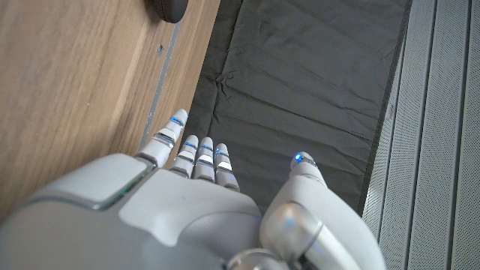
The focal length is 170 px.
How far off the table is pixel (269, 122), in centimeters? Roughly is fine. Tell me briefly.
Measured up from the table, pixel (269, 122) is at 28 centimetres.

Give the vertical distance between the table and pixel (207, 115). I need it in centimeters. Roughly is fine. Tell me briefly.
Measured up from the table, pixel (207, 115) is at 4 centimetres.

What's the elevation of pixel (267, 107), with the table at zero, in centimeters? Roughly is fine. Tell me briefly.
Measured up from the table, pixel (267, 107) is at 26 centimetres.

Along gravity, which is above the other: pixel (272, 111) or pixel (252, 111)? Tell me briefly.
The one that's higher is pixel (272, 111).

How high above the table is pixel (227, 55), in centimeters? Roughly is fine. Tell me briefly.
Measured up from the table, pixel (227, 55) is at 6 centimetres.

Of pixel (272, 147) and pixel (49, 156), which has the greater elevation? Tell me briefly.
The one that's higher is pixel (272, 147).

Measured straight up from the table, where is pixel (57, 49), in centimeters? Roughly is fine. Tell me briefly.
Relative to the table, the height of pixel (57, 49) is 0 centimetres.

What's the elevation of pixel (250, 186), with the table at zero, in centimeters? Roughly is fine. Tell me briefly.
Relative to the table, the height of pixel (250, 186) is 27 centimetres.

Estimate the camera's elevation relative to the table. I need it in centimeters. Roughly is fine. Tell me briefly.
The lens's height over the table is 10 centimetres.

